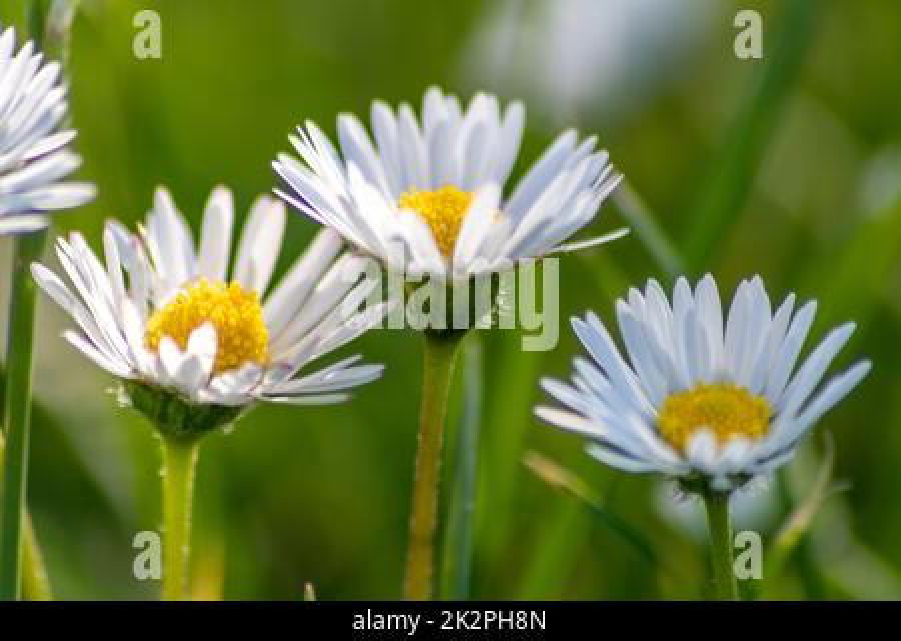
Question: Any idea how wide the daisy with yellow center near (443, 229) is, in centimetres?
Answer: 2.2

Question: What size is the partially open daisy near (213, 309) along its longest edge, in centimetres?
Answer: 2.2

Question: Roughly how far is the daisy with yellow center near (443, 229) from the green sepal near (177, 411) in the actual scene, in centimetres?
Answer: 2.2

Question: If you stretched a string from the yellow pollen disc near (221, 315) straight to the green flower stem near (429, 463), how long would it be, in centimetres?
Answer: 1.7

